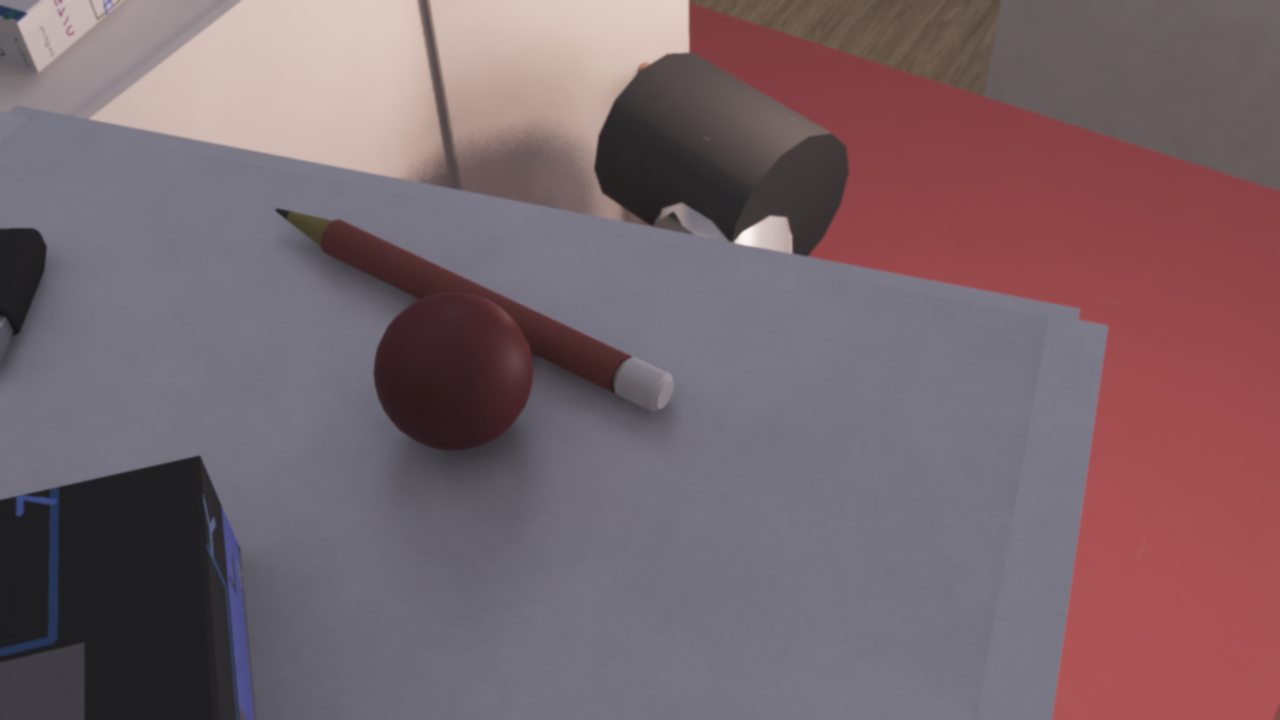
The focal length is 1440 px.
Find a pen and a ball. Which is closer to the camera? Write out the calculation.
Pen: at (534, 324), depth: about 26.7 cm
Ball: at (453, 371), depth: about 23.7 cm
Compare the depths: 23.7 < 26.7
Answer: ball
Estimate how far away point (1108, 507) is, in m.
0.961
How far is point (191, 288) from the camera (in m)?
0.287
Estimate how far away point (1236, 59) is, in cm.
215.9
